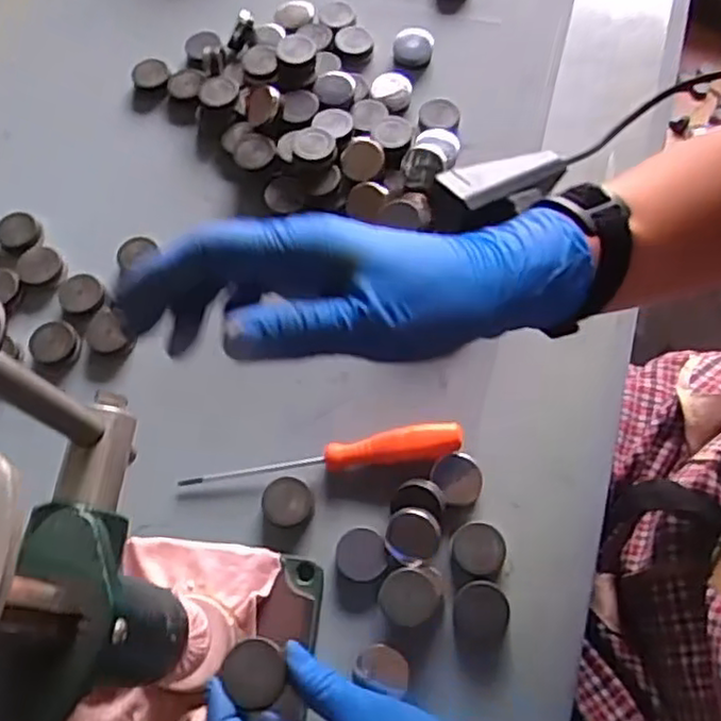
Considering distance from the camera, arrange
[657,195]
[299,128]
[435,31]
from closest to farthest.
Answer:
[657,195] < [299,128] < [435,31]

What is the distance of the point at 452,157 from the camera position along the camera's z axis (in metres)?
0.575

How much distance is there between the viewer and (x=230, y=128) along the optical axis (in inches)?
23.50

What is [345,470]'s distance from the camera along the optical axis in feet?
1.555

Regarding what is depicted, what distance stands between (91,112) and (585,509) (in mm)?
523

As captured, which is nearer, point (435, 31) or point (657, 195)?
point (657, 195)

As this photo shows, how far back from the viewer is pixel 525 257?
0.299 m

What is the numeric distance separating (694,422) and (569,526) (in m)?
0.131

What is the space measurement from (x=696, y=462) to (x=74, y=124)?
566 mm

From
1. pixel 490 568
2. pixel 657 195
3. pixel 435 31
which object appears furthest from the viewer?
pixel 435 31

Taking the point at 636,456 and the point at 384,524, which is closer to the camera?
the point at 384,524

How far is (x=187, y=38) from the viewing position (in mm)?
652

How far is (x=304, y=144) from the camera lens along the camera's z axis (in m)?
0.548

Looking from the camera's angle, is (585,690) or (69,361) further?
(69,361)

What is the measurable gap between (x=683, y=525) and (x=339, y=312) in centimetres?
31.3

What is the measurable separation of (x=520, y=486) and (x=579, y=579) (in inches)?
2.68

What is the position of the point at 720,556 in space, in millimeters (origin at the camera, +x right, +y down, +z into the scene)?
(188, 103, 374)

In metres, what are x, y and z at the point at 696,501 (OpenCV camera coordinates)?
(0.209, 0.088, 0.446)

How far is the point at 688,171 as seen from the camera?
0.356 m

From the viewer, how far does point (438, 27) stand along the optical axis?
645 mm

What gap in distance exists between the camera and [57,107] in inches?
24.70

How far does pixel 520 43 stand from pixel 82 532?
0.561 meters

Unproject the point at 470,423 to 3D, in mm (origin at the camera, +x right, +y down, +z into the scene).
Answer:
(73, 42, 471)
